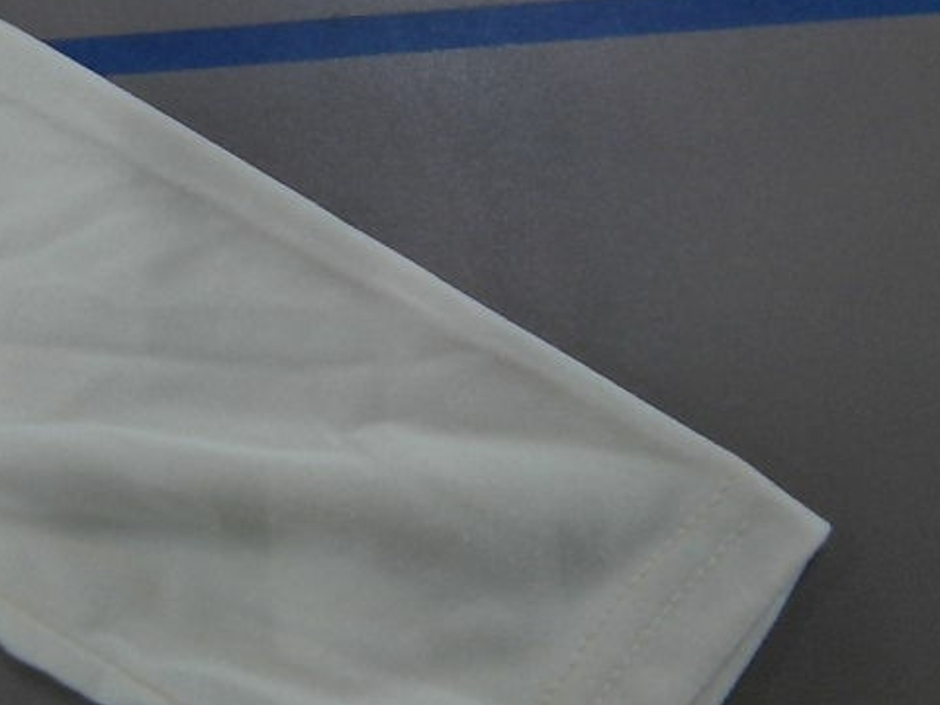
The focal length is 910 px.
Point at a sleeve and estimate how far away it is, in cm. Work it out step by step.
Position in the image: (94, 392)
Edge pixels: (19, 657), (292, 193)
Apparent size = sqrt((292 - 19)^2 + (657 - 193)^2) = 538 px
True size: about 10.9 cm
Depth = focal length * true size / apparent size = 910 * 10.9 / 538 = 18.4 cm
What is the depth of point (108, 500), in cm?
18.3
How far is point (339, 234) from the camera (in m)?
0.19
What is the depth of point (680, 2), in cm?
20.3
